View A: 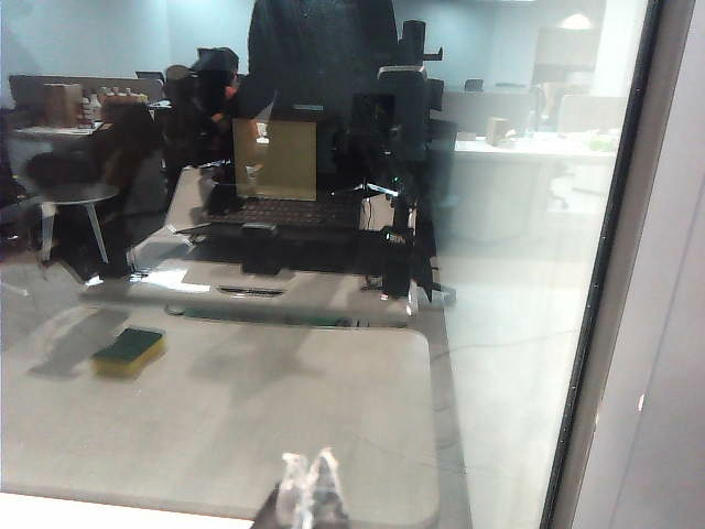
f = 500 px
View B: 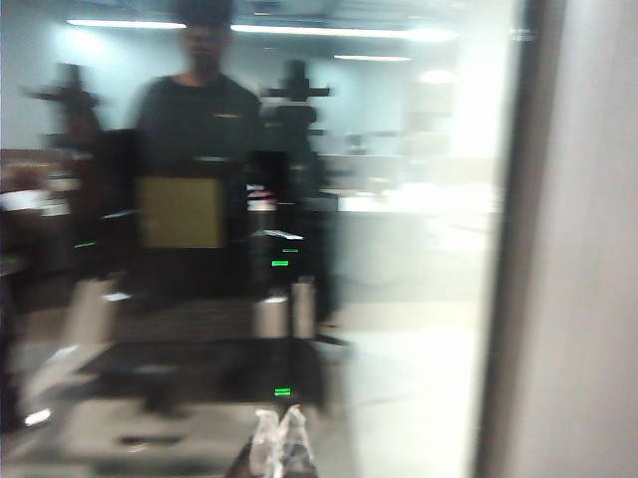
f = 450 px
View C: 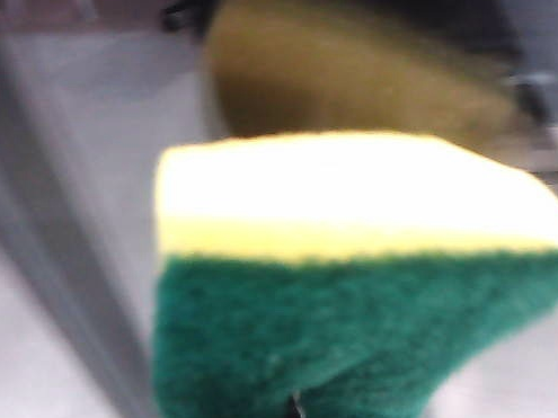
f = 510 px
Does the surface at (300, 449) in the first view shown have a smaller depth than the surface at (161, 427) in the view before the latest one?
Yes.
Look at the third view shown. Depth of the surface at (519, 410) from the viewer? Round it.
57 centimetres.
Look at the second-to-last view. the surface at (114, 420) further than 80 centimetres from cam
Yes.
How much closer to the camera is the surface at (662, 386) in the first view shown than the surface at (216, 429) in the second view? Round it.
58 centimetres.
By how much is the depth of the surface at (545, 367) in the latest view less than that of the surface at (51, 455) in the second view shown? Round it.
32 centimetres.
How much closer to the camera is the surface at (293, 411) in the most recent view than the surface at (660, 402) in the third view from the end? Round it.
34 centimetres.
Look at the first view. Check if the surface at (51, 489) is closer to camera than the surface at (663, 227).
No.
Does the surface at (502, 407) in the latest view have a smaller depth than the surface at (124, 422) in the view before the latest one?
Yes.
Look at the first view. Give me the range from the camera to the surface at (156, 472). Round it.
62 centimetres.
